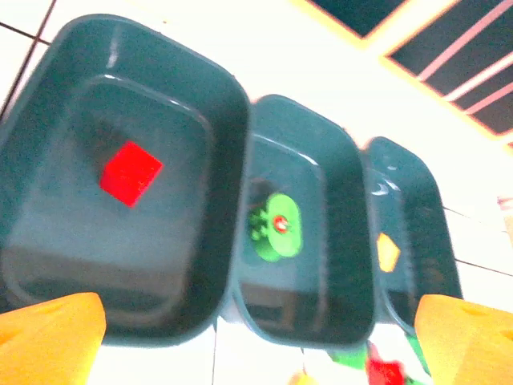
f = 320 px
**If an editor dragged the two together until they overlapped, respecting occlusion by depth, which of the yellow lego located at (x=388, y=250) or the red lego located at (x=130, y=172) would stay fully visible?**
the red lego

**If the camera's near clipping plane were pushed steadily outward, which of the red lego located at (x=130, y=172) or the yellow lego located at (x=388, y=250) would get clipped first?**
the red lego

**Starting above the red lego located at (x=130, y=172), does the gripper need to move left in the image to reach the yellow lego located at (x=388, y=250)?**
no

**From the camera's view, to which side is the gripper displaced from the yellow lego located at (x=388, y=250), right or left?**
left

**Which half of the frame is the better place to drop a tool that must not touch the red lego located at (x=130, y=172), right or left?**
right

